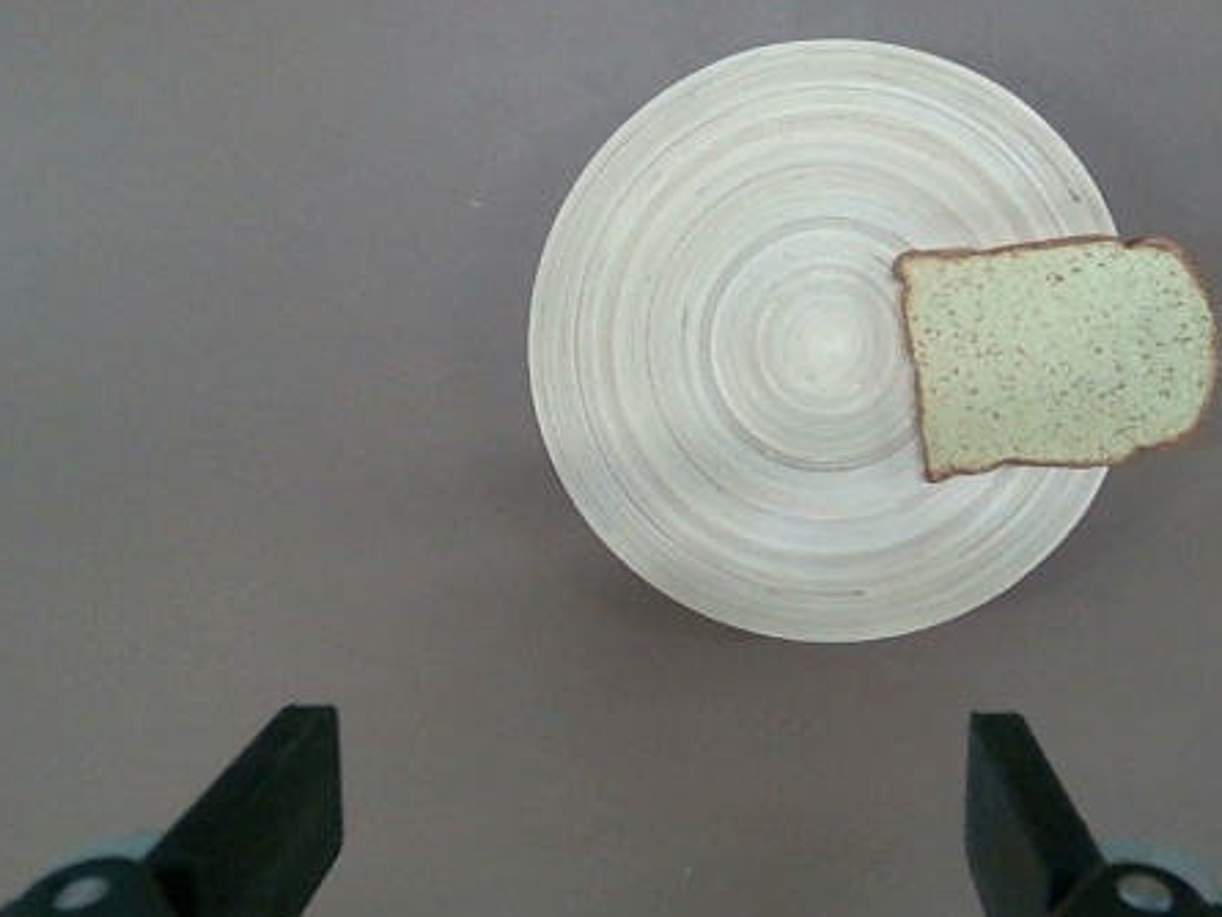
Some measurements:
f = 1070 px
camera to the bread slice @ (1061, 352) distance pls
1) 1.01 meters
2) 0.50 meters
2)

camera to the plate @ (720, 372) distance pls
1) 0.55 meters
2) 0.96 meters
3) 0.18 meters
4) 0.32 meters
1)

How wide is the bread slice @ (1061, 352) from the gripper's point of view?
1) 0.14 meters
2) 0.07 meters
1)

